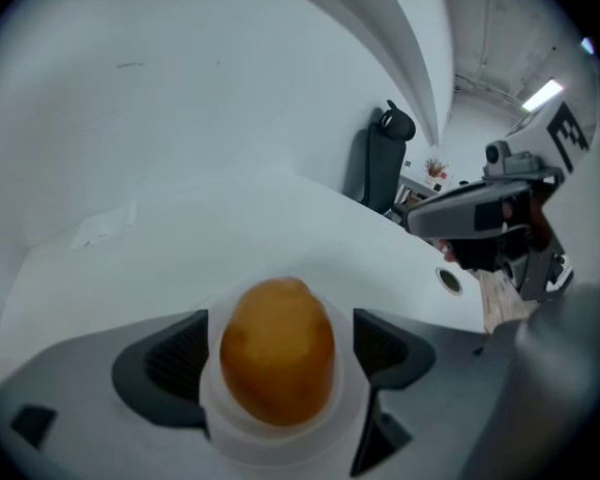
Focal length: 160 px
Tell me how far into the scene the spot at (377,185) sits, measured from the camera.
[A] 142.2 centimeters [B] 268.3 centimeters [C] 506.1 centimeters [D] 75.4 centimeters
[D] 75.4 centimeters

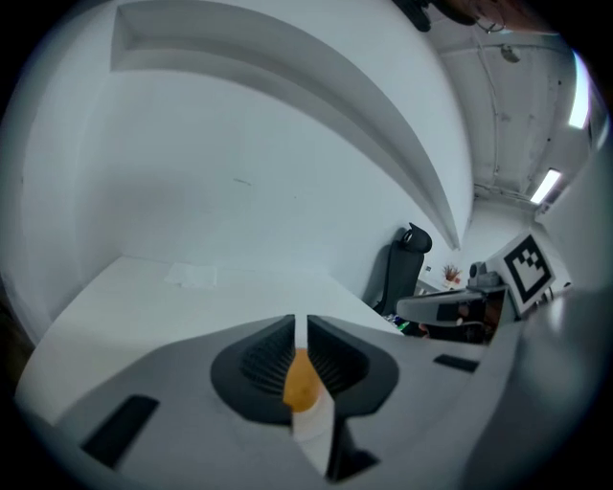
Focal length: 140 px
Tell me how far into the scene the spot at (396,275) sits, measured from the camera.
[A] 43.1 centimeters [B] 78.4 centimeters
[B] 78.4 centimeters

